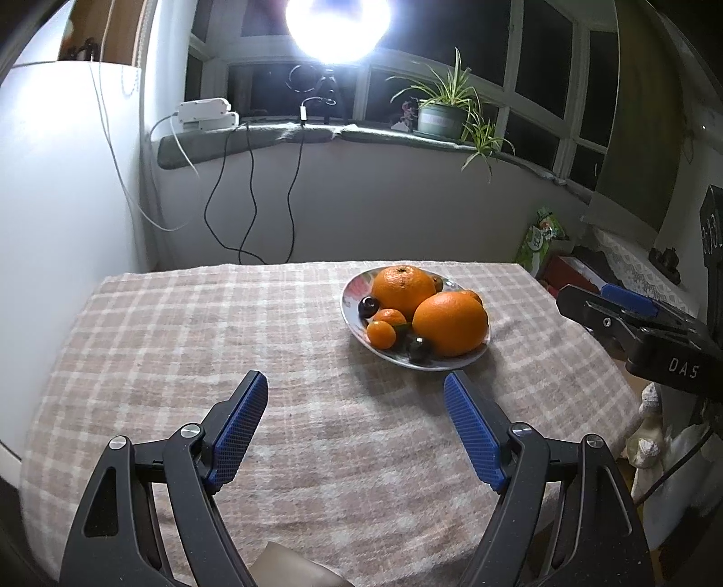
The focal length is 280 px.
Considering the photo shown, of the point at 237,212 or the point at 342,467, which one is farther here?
the point at 237,212

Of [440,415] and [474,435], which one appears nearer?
[474,435]

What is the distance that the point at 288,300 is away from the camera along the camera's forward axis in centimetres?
34.9

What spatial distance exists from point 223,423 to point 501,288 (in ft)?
1.533

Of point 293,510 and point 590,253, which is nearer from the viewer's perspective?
point 293,510

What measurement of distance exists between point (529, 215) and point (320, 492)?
101.7 centimetres

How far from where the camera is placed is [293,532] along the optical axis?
0.141 m

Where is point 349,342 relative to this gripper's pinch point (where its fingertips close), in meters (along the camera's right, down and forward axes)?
(-0.006, 0.012, 0.173)

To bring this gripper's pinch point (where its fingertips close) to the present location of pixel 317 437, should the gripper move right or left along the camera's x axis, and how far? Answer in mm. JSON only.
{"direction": "left", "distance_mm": 31}

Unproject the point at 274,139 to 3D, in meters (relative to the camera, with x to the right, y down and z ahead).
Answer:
(-0.178, -0.352, 0.517)

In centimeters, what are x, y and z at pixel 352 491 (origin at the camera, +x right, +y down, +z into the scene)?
(-0.3, 14.4, 17.3)

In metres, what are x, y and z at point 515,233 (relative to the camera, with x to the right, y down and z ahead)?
(0.569, -0.239, 0.857)

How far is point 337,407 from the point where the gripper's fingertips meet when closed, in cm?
12.5

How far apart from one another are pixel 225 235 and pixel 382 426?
1.908ft

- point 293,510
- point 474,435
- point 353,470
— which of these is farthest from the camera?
point 353,470

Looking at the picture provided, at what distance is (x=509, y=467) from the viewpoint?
60 millimetres

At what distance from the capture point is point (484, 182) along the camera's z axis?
27.91 inches

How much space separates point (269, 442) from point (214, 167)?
0.574 m

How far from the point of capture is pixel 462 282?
1.430 ft

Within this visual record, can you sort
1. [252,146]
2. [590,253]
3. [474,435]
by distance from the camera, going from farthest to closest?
[590,253] > [252,146] > [474,435]

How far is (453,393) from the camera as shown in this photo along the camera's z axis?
105 mm

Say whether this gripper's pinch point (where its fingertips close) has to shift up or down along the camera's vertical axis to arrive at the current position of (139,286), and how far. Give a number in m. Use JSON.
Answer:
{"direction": "up", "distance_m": 0.056}

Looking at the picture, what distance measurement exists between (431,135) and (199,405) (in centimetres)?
78.2

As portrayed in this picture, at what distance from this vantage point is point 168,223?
564mm

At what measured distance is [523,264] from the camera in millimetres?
899

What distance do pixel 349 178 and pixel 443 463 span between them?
2.014 ft

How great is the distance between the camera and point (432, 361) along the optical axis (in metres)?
0.258
